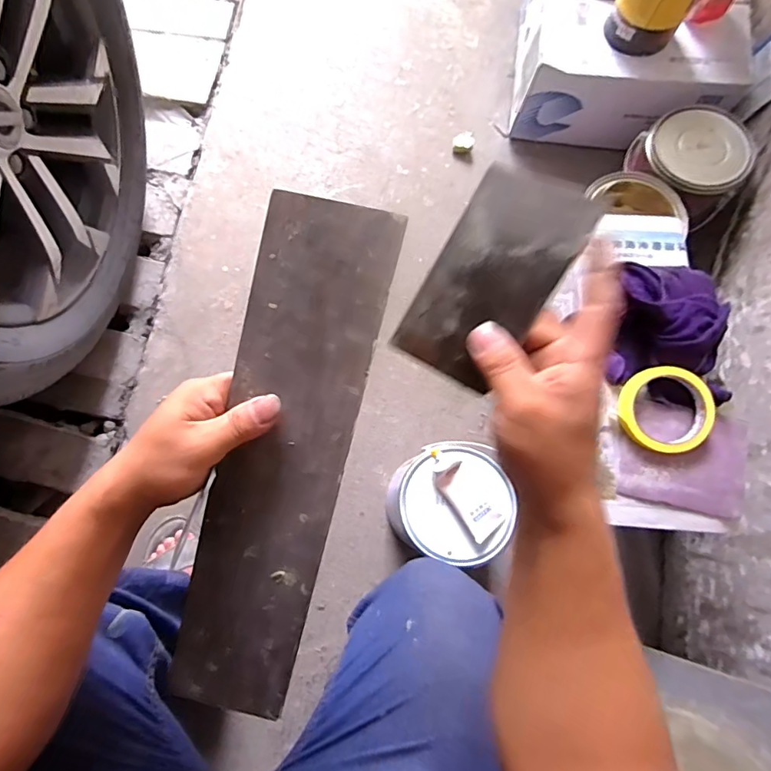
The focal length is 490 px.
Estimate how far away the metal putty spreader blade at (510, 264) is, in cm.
30.5
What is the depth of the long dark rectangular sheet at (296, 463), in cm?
33.8
